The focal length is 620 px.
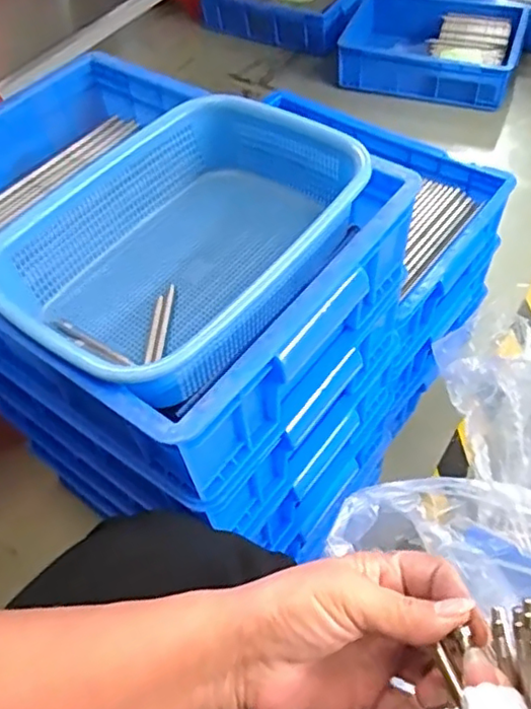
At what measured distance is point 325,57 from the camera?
63.01 inches

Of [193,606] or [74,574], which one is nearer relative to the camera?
[193,606]

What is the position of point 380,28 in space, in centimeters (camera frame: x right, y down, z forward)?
(29.5, -83.4, 158.2)

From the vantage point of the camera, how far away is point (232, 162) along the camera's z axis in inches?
22.70

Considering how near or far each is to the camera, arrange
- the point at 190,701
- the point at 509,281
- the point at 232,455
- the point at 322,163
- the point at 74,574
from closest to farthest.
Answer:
the point at 190,701 < the point at 74,574 < the point at 232,455 < the point at 322,163 < the point at 509,281

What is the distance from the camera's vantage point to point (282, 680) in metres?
0.30

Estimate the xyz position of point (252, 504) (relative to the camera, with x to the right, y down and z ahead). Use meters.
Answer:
(-0.011, 0.133, 0.551)

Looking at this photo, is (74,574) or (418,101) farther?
(418,101)

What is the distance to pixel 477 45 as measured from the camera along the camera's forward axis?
4.838 ft

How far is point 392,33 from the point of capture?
157.6cm

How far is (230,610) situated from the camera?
29.9cm

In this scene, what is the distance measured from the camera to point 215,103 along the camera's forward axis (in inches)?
21.90

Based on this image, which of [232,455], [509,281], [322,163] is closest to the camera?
[232,455]

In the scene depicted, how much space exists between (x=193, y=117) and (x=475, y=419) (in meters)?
0.54

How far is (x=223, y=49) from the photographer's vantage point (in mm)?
1667

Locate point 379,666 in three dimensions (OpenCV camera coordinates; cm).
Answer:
(6.0, 16.4, 32.4)

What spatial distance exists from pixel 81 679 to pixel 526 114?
1478mm

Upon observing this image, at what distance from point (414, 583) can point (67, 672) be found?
6.83 inches

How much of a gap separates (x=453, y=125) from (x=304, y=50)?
0.48 metres

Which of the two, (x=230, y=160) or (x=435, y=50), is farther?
(x=435, y=50)

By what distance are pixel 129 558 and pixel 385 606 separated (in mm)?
191

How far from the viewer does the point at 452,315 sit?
2.775 ft

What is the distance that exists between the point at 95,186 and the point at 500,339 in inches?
26.07
